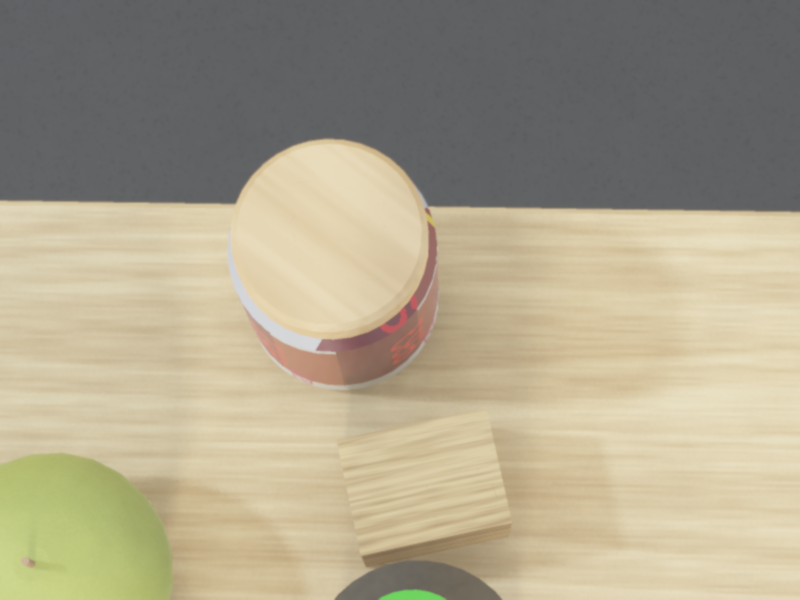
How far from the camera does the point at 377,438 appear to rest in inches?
27.64

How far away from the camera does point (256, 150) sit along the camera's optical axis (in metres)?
1.40

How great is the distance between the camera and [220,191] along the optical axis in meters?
1.39

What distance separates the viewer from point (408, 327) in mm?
688

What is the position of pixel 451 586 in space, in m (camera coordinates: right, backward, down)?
(0.013, -0.579, 0.075)

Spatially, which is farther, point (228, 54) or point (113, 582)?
point (228, 54)

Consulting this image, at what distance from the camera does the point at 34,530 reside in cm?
67.3

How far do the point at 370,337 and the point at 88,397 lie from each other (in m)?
0.13

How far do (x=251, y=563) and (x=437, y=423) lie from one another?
0.09m

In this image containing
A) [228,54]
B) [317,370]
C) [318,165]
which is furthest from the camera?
[228,54]

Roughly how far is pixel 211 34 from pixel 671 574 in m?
0.76

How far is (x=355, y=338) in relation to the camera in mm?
672

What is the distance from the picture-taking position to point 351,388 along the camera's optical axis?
0.74 m

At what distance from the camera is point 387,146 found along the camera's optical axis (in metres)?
1.40

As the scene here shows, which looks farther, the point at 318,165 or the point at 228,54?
the point at 228,54

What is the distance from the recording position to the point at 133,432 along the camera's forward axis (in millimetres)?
748

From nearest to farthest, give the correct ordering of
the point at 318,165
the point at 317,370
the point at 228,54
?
1. the point at 318,165
2. the point at 317,370
3. the point at 228,54

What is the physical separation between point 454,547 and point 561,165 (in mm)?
681

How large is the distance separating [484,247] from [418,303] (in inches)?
3.46

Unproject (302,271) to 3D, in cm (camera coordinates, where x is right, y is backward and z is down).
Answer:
(-2.9, -65.9, -0.8)

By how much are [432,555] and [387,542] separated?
46mm

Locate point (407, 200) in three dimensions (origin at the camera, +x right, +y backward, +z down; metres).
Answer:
(0.002, -0.662, -0.030)
